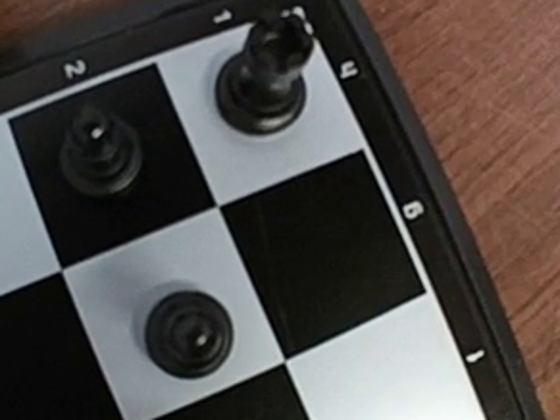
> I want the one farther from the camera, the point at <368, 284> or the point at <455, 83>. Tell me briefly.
The point at <455, 83>, I'd say.
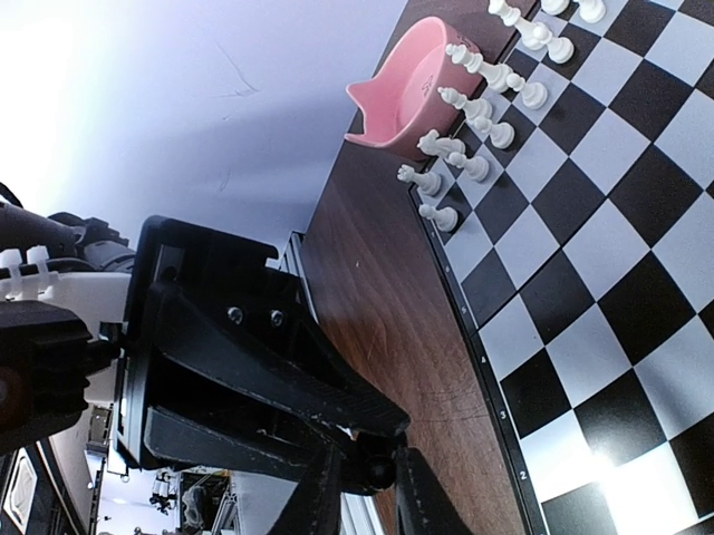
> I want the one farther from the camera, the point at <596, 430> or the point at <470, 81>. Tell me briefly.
The point at <470, 81>, I'd say.
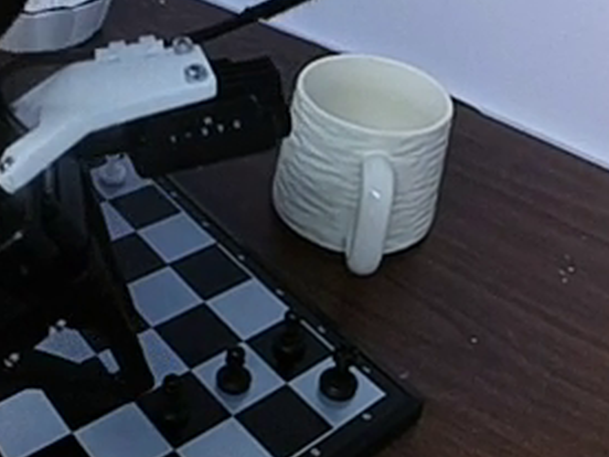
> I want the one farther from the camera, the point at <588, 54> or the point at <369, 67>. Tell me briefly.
The point at <588, 54>, I'd say.
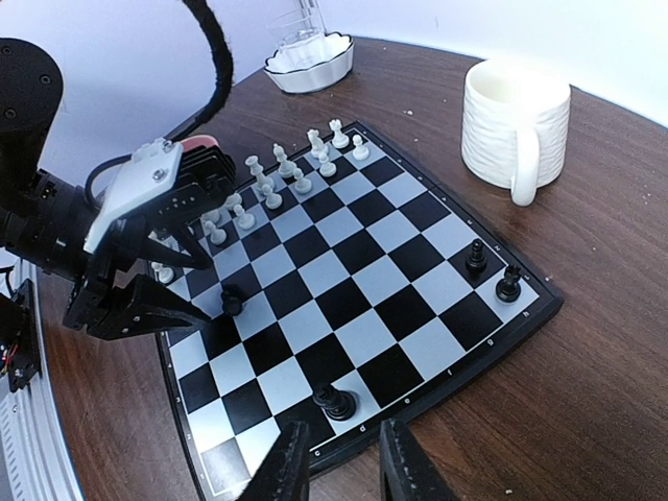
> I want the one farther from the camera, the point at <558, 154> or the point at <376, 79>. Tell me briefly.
The point at <376, 79>, I'd say.
